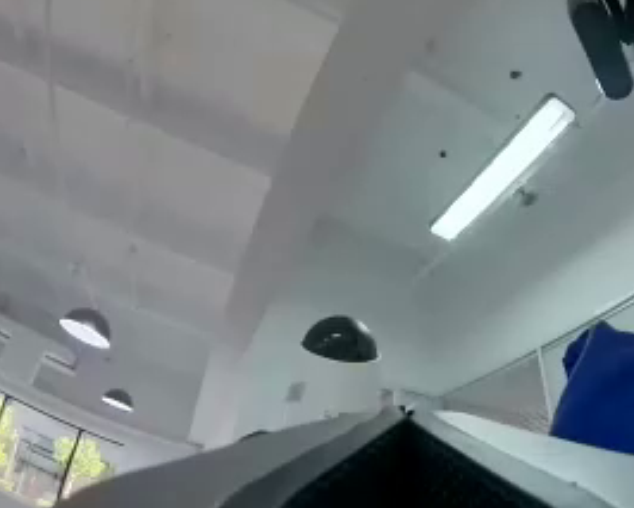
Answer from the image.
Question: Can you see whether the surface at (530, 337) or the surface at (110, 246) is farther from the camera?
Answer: surface at (110, 246)

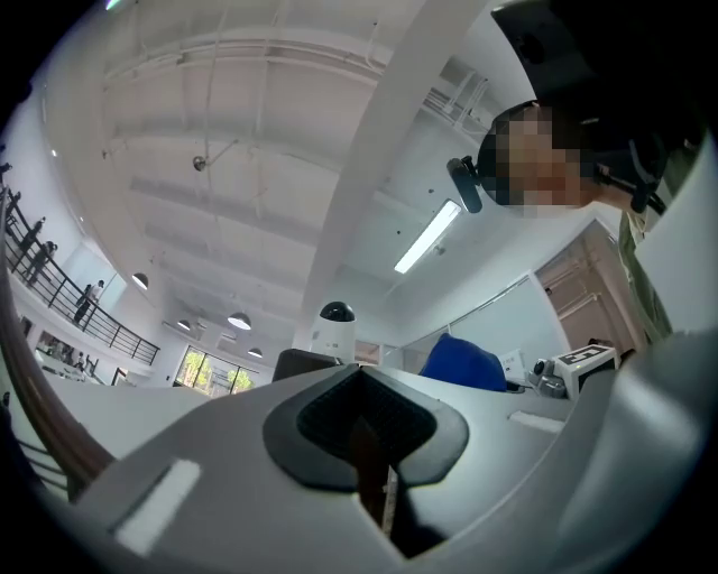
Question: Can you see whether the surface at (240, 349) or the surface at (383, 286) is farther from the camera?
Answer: surface at (240, 349)

